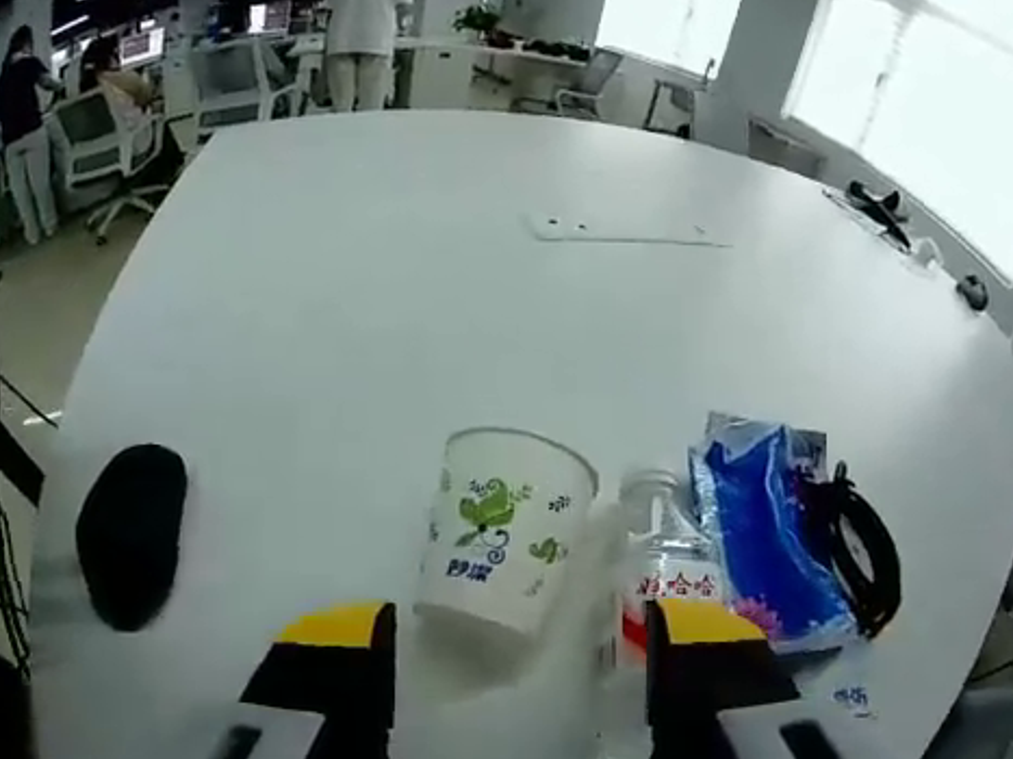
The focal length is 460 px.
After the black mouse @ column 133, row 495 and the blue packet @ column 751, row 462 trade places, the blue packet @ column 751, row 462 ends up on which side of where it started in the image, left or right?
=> left
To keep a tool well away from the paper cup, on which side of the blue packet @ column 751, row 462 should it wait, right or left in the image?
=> right
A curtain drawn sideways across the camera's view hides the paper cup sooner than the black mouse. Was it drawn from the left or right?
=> right
